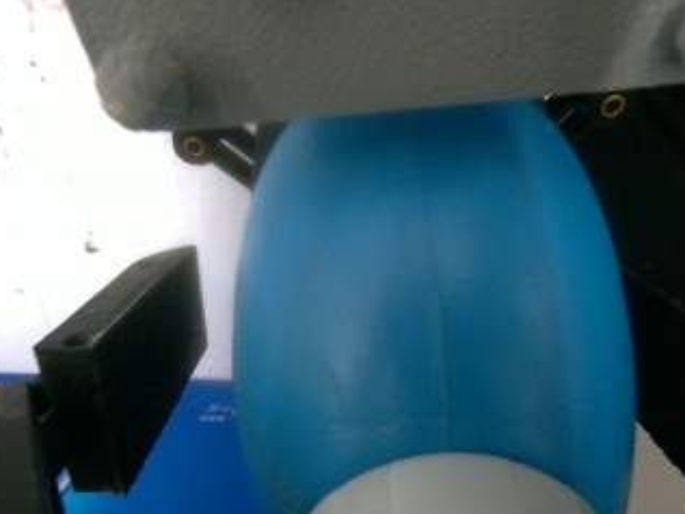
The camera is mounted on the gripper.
How much farther off is the blue box seen at (x=199, y=430) than the blue bottle seen at (x=431, y=322)? (Unit: centimetres) Number only. 18.4
Is the point at (x=232, y=132) in excess of 4 cm from the lens? yes
Can you tell how far the point at (x=536, y=145) is from the camera? (Unit: centimetres) Number only. 6.6
Checking: how far is the point at (x=307, y=417) from my camera right now? (Unit: centimetres) Number only. 6.0
How far into the scene is the point at (x=314, y=456), counting from the camera? (Unit: centimetres) Number only. 6.0
